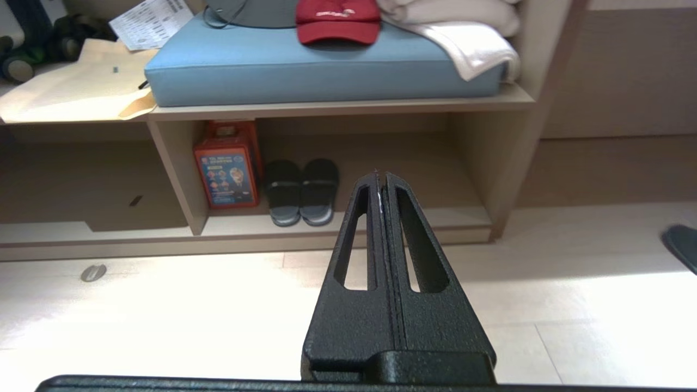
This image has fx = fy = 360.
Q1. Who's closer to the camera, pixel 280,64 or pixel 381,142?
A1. pixel 280,64

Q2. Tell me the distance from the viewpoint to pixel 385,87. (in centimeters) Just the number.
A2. 71.8

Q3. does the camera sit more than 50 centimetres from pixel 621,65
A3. Yes

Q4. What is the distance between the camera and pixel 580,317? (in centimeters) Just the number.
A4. 82.4

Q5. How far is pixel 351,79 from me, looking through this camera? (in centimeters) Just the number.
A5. 70.3

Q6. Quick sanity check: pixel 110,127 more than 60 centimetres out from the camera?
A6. Yes

